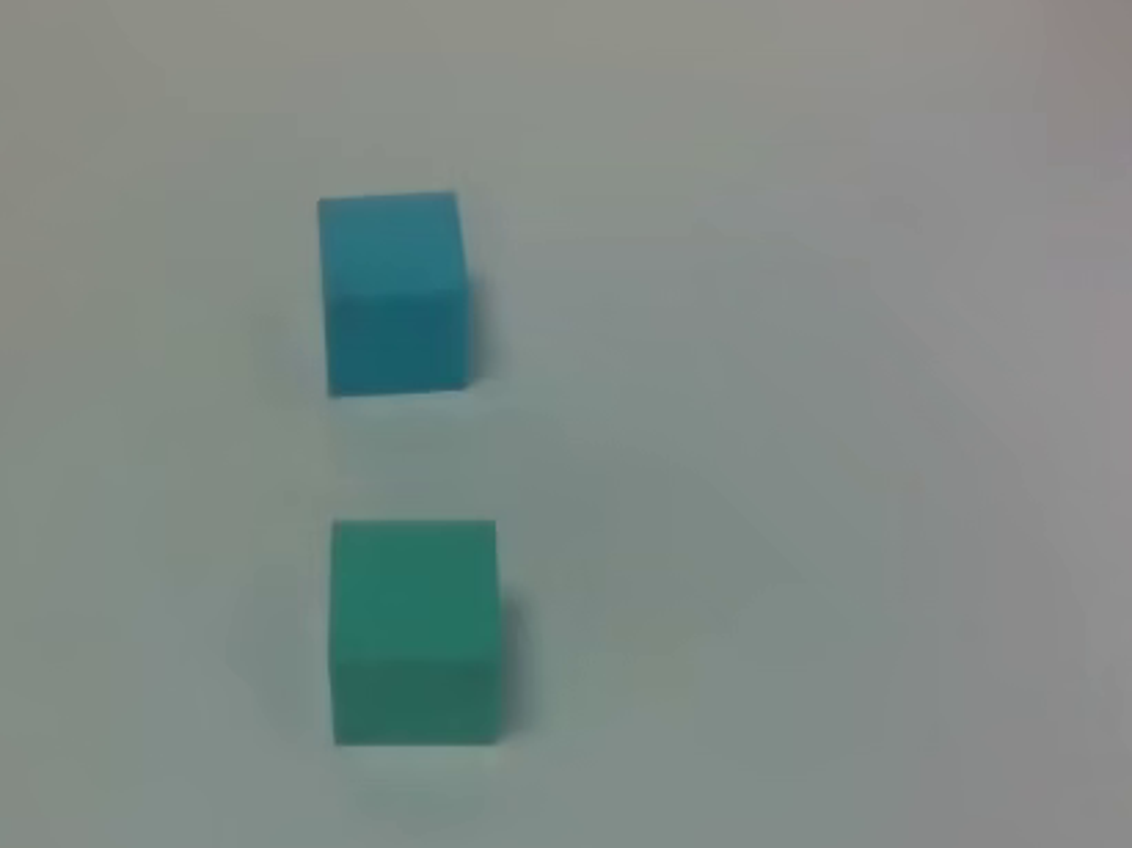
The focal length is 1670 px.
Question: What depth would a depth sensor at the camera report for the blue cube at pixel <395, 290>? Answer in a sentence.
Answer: The image puts the blue cube at pixel <395, 290> at a depth of 45.6 centimeters.

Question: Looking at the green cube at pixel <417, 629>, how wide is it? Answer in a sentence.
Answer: Edge to edge, the green cube at pixel <417, 629> spans 4.0 centimeters.

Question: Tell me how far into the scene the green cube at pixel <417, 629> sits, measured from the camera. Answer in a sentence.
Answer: The green cube at pixel <417, 629> appears at a camera distance of 39.0 centimeters.

